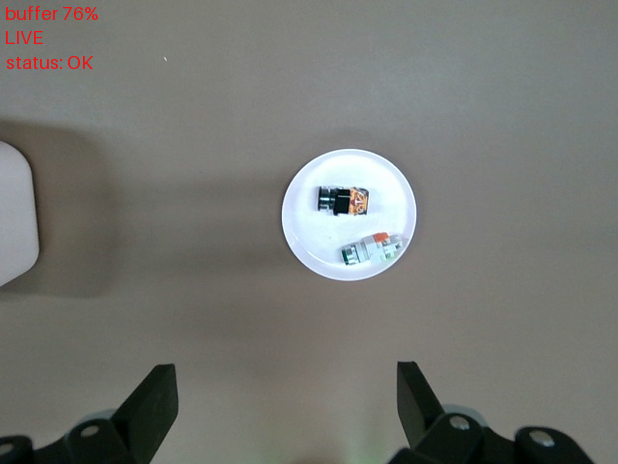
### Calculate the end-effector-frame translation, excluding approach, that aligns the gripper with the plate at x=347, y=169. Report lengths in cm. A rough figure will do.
6 cm to the right and 11 cm up, then it's aligned.

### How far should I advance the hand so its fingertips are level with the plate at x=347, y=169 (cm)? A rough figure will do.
36 cm.

